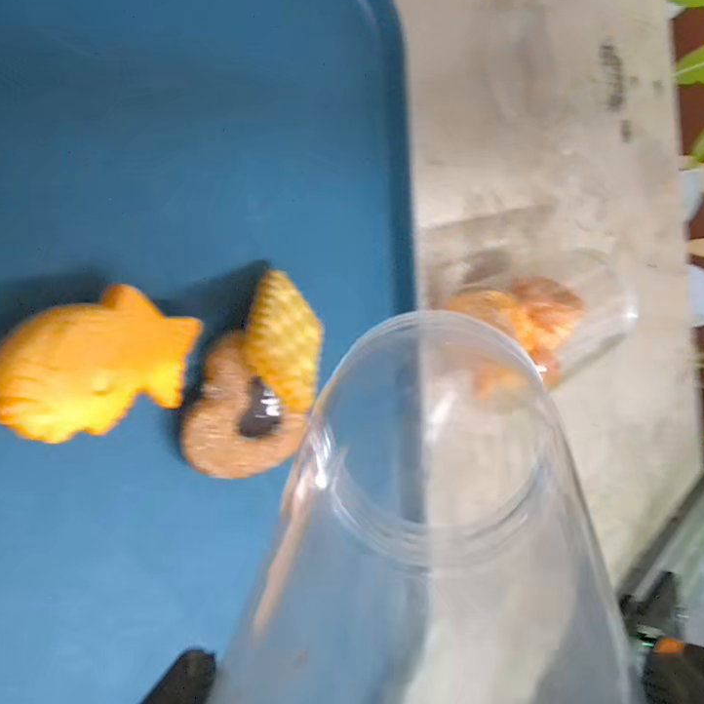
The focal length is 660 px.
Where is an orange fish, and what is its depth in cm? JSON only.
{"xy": [73, 368], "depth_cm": 17.7}
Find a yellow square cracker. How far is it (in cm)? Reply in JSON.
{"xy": [281, 327], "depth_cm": 23.0}
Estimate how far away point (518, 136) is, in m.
0.41
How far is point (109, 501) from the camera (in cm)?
20.3
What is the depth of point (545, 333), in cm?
34.5
